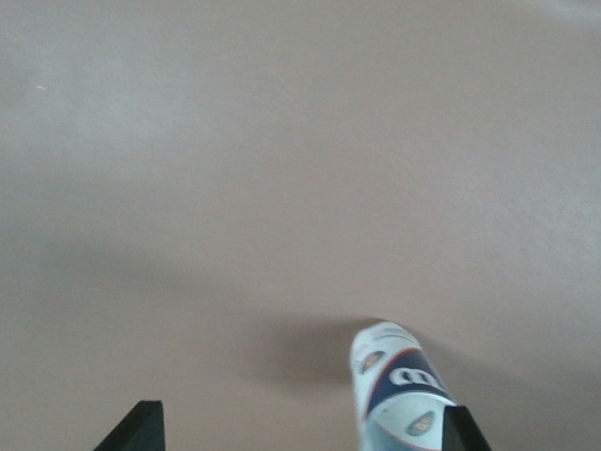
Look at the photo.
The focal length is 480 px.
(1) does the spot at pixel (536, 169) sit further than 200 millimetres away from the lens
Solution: yep
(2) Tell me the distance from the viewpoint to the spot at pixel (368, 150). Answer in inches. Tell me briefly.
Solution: From the viewpoint of this photo, the spot at pixel (368, 150) is 19.6 inches away.
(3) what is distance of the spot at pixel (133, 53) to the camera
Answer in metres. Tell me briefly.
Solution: The spot at pixel (133, 53) appears at a camera distance of 0.512 metres.
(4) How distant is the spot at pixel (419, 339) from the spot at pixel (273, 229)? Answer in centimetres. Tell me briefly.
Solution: The spot at pixel (273, 229) and the spot at pixel (419, 339) are 19.9 centimetres apart.
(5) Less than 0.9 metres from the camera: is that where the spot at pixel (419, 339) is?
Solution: yep
